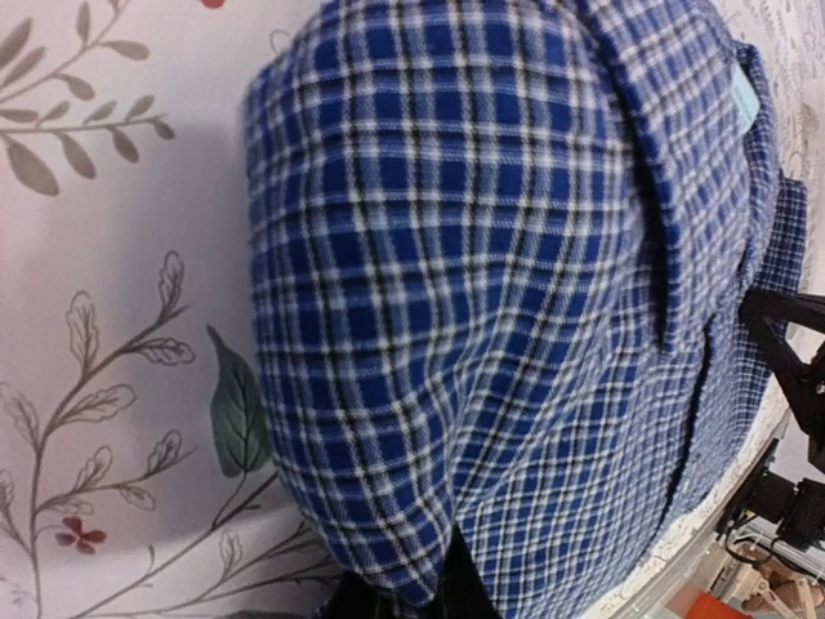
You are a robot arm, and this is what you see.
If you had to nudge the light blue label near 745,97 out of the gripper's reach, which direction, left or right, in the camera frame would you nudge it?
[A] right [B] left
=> [A] right
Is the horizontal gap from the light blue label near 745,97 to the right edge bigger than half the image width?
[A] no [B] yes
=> [A] no
